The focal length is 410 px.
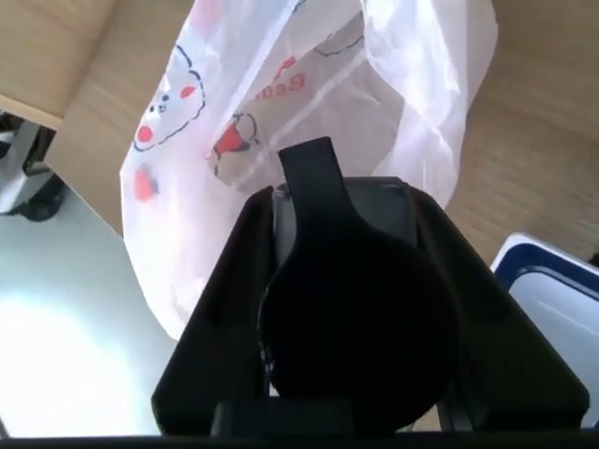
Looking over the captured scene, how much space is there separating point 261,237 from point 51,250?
6.208ft

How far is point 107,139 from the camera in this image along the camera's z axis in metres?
0.507

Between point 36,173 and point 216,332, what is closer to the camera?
point 216,332

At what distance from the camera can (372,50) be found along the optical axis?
31.6 centimetres

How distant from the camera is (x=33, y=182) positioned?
1.523 m

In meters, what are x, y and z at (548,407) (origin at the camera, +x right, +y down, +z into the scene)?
(0.040, 0.029, 0.064)

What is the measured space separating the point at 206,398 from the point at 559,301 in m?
0.204

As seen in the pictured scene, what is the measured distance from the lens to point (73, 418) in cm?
145.5

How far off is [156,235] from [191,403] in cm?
27.1

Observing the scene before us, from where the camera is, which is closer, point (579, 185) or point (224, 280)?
point (224, 280)

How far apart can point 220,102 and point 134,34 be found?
0.317 meters

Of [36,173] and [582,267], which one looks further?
[36,173]

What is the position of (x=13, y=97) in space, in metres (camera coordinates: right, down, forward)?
(-0.379, -0.168, 0.537)

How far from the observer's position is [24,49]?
51.2 cm

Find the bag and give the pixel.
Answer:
(277, 86)

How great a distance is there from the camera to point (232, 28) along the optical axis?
0.266 metres

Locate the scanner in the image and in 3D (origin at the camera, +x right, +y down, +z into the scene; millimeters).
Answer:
[579,331], at (141, 54, 201)

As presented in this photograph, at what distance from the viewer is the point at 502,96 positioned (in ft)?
0.985

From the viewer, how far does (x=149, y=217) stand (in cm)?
31.8
